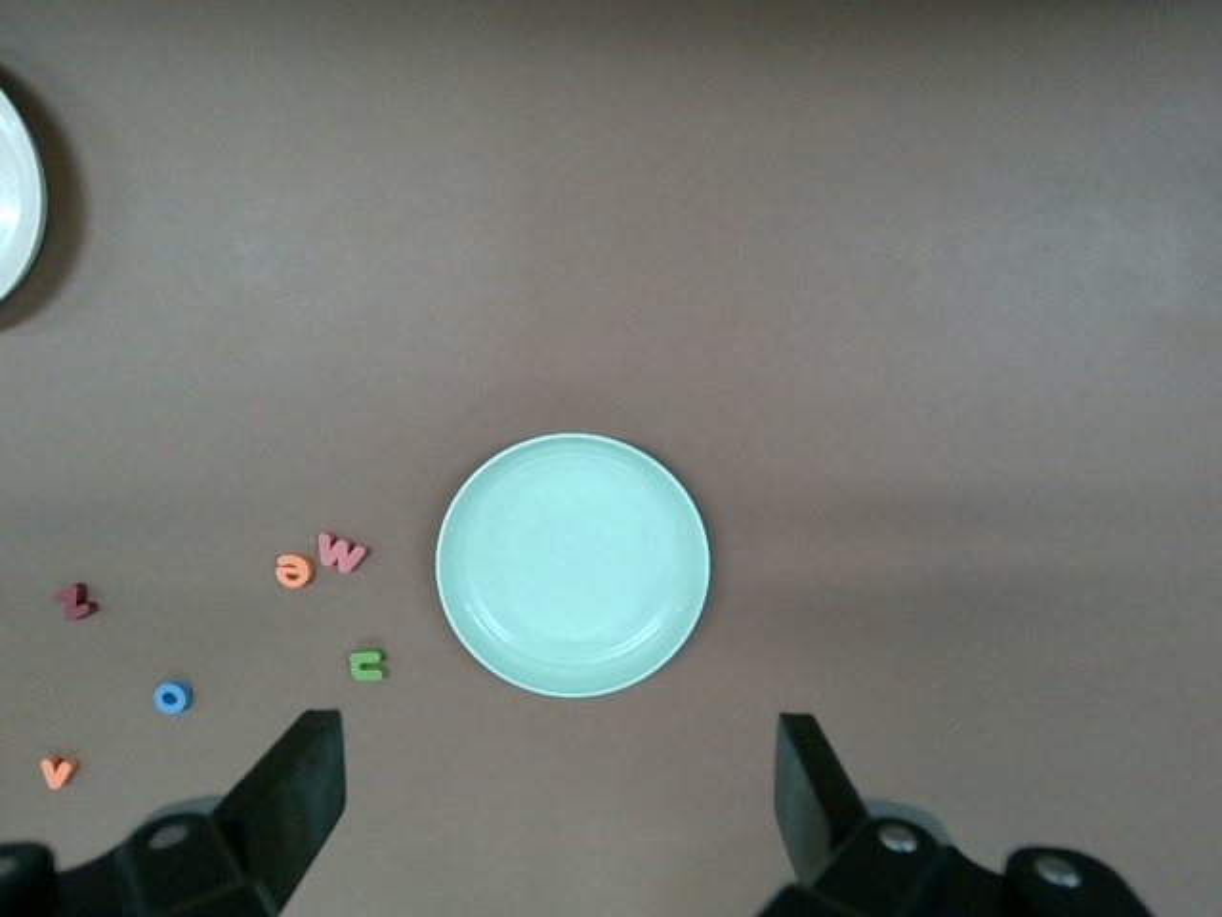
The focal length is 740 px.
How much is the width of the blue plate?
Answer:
200 mm.
